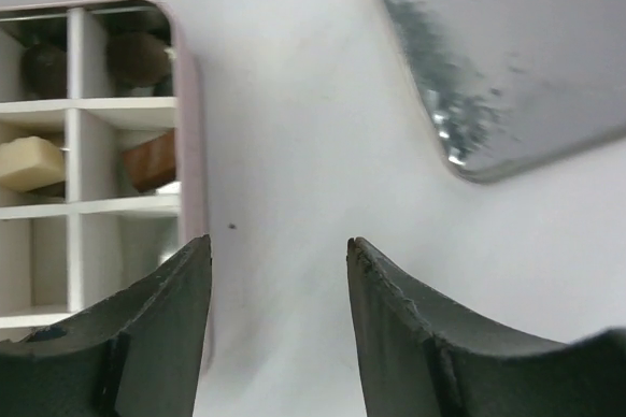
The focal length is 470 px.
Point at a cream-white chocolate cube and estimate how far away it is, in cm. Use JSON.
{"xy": [27, 168], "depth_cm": 20.1}
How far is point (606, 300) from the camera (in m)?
0.242
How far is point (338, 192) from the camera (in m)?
0.247
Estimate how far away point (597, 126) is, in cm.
24.9
